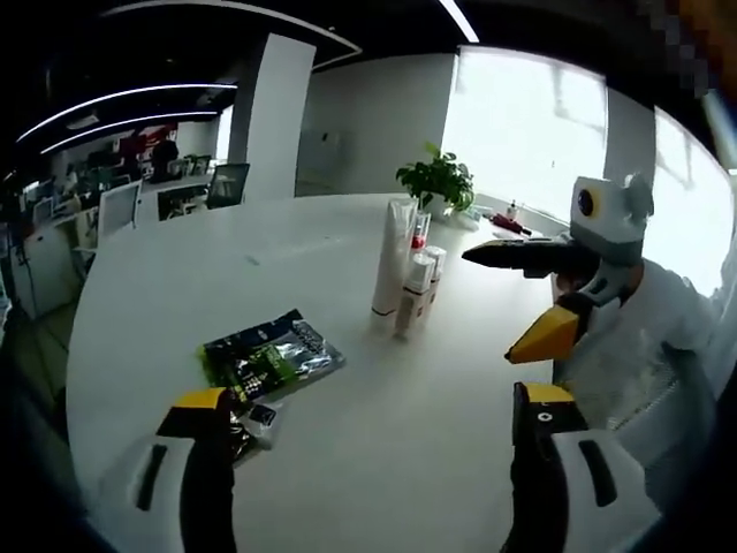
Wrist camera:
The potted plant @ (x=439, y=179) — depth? About 39.7 in.
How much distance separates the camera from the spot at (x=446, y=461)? About 6.9 in.
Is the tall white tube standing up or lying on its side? The tall white tube is standing upright on the table.
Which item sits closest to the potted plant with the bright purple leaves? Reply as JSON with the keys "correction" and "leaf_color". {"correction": "The plant's leaves are not purple", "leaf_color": "green"}
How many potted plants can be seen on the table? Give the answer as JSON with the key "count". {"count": 1}
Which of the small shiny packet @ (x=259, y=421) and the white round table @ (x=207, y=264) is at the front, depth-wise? The small shiny packet.
